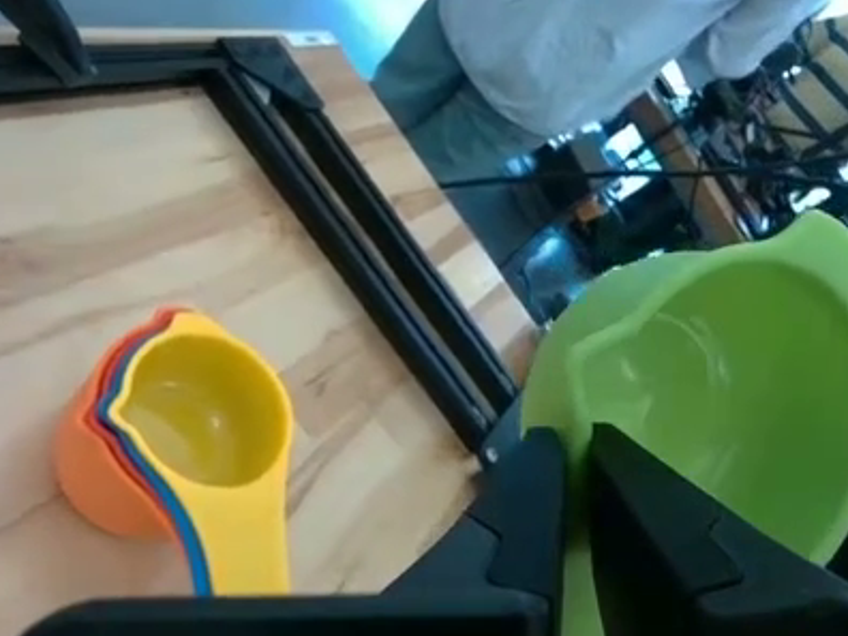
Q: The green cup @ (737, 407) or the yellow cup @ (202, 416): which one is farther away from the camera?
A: yellow cup
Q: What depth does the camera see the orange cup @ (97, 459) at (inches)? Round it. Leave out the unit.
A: 10
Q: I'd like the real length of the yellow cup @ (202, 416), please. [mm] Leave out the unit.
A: 97
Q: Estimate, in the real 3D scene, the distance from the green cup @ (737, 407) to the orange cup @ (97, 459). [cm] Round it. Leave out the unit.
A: 22
